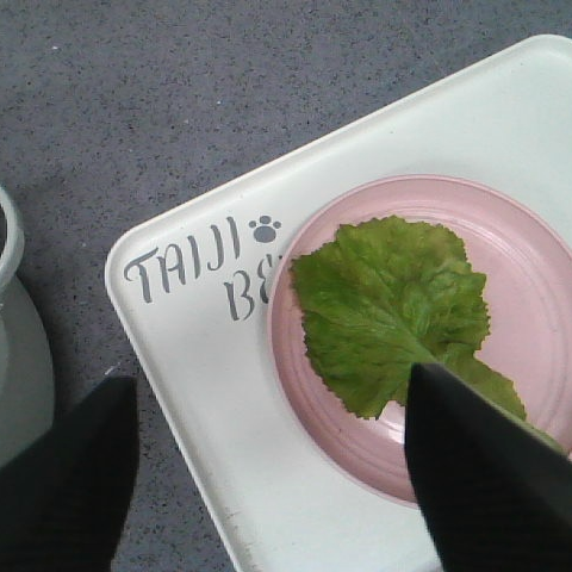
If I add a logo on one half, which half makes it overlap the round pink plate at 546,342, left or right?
right
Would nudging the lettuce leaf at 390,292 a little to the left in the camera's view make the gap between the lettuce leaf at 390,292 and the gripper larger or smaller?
smaller
